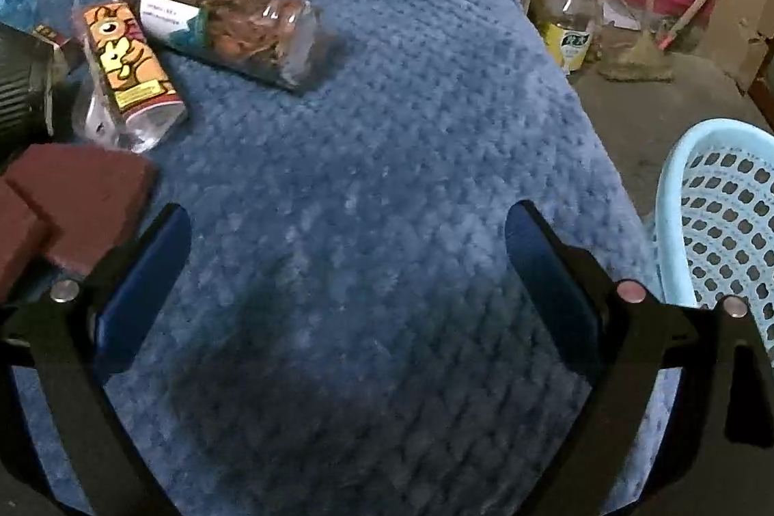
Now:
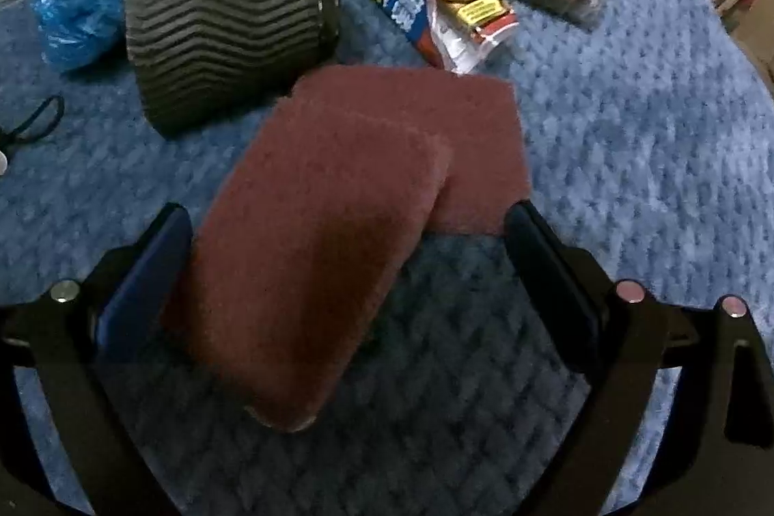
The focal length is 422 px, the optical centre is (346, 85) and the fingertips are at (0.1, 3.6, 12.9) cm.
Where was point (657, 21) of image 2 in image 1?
[409, 72]
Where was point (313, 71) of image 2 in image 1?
[23, 148]
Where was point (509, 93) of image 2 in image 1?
[143, 167]
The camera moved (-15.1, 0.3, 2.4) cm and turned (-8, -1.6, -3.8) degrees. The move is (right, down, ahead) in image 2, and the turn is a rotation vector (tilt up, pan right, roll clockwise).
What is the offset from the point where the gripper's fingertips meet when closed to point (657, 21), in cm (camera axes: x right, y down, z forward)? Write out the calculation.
Match in image 1: (409, 72)
Lens distortion: too large to triangulate
Estimated depth ≈ 21.1 cm
Right of the camera ≈ 19.7 cm
Down from the camera ≈ -4.0 cm
Offset = (right, down, depth) − fingertips = (19.7, -4.0, 21.1) − (0.1, 3.6, 12.9) = (19.6, -7.6, 8.2) cm
If I closed now, would that point be between the fingertips? no
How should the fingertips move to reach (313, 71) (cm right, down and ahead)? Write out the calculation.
Match in image 1: (23, 148)
Lens distortion: too large to triangulate
Estimated depth ≈ 15.4 cm
Right of the camera = (x − centre x) × depth ÷ focal length = (313 − 346) × 15.4 ÷ 422 = -1.2 cm
Down from the camera = (y − centre y) × depth ÷ focal length = (71 − 85) × 15.4 ÷ 422 = -0.5 cm
Offset = (right, down, depth) − fingertips = (-1.2, -0.5, 15.4) − (0.1, 3.6, 12.9) = (-1.3, -4.1, 2.5) cm
If I closed now, would that point be between the fingertips? no
